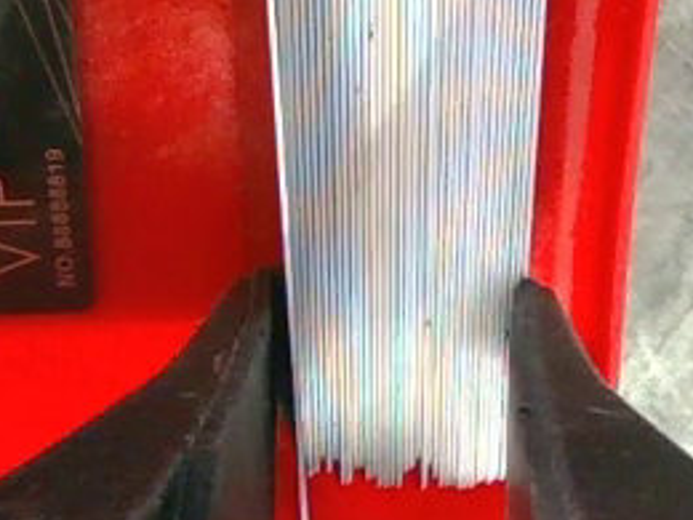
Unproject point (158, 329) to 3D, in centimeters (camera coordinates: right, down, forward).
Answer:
(-3.1, 1.1, 19.7)

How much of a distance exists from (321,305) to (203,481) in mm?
48

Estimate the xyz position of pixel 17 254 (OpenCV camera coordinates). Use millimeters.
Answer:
(-53, -1, 192)

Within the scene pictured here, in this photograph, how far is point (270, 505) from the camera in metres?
0.129

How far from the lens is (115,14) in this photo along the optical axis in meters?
0.174

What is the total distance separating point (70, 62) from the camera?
0.178 meters

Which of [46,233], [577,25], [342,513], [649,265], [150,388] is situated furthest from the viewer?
[649,265]

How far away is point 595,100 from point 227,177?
69 mm

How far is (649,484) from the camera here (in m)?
0.081

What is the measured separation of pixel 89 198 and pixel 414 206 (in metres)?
0.073

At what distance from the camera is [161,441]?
94 millimetres

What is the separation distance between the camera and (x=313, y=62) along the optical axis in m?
0.127

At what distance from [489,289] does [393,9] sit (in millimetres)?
36

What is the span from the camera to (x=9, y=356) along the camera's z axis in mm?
191

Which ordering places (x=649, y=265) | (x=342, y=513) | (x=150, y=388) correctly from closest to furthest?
(x=150, y=388)
(x=342, y=513)
(x=649, y=265)

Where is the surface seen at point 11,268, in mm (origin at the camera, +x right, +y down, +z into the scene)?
(-54, 1, 193)

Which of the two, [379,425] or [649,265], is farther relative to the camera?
[649,265]

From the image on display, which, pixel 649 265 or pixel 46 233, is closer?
pixel 46 233

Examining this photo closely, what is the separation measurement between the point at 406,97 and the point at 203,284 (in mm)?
76

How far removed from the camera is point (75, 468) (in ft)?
0.291

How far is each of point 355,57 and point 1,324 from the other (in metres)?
0.096

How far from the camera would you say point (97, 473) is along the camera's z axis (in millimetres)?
87

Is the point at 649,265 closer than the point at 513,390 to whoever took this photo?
No
